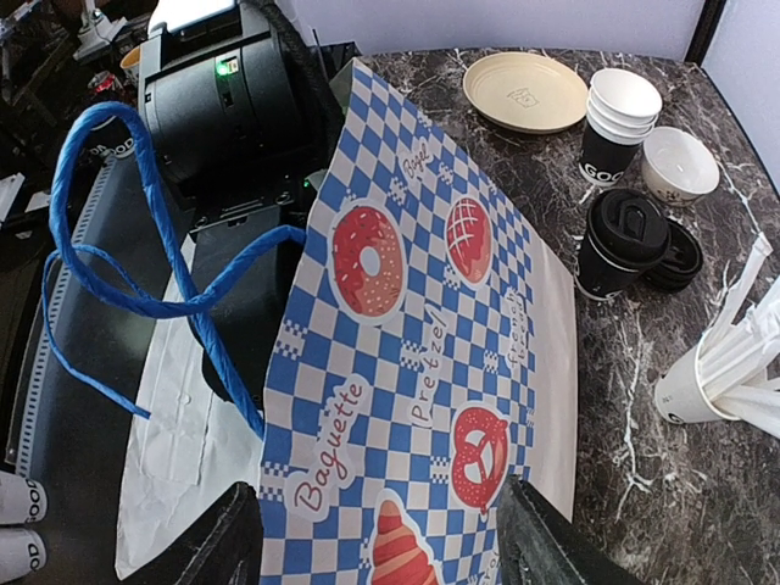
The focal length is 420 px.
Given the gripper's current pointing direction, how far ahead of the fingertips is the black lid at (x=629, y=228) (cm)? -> Approximately 26.8 centimeters.
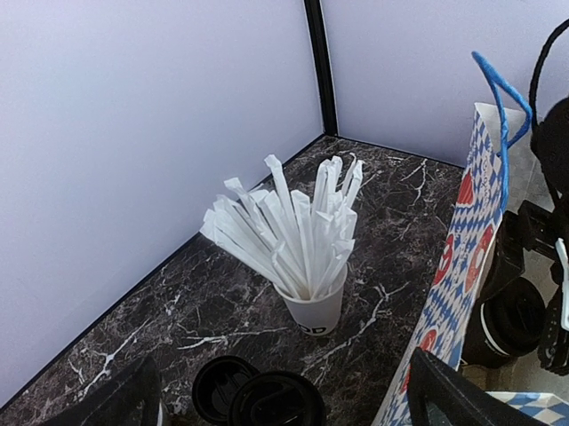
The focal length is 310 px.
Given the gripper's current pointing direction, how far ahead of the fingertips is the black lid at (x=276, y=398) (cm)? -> Approximately 8.4 centimeters.
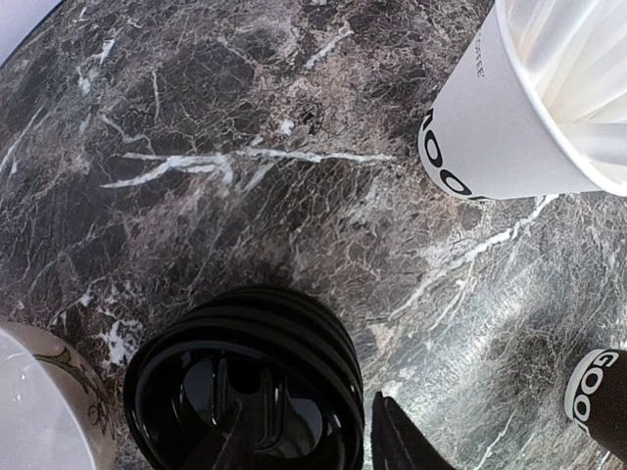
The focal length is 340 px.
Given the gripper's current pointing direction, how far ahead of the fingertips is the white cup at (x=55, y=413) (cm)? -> Approximately 2.7 centimeters.
